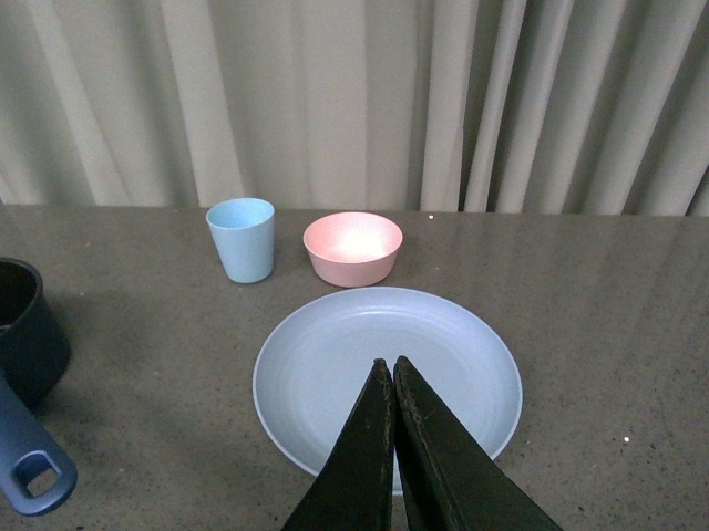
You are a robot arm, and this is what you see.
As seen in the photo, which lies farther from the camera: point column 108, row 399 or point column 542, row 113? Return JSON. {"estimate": "point column 542, row 113"}
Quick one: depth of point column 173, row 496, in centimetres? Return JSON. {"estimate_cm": 31.6}
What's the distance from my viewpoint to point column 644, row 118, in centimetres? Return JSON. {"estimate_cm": 59.8}
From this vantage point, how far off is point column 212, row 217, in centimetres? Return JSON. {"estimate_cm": 52.0}
